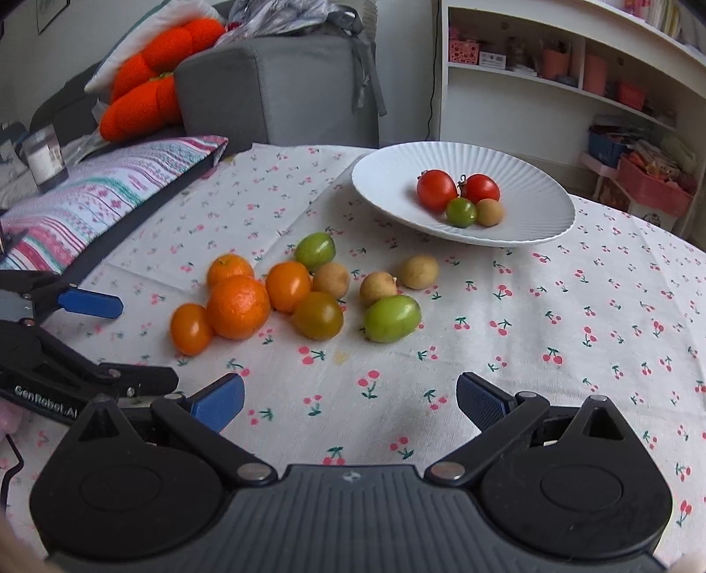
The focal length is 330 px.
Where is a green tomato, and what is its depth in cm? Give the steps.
Location: (393, 317)
Endpoints: (364, 325), (421, 312)
Size in pixels = √((421 − 364)² + (325 − 312)²) = 58 px
Real size ≈ 3.5 cm
Distance from the camera = focal length × real size ÷ size in pixels = 330 × 3.5 ÷ 58 = 19.9 cm
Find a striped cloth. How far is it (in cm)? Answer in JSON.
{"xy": [77, 203], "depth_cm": 28.3}
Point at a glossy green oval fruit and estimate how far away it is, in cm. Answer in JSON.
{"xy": [314, 251], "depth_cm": 24.3}
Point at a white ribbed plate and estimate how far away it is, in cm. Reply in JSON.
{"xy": [540, 211], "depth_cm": 25.9}
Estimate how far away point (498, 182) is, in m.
0.312
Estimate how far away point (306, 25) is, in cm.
52.8
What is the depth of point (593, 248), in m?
0.264
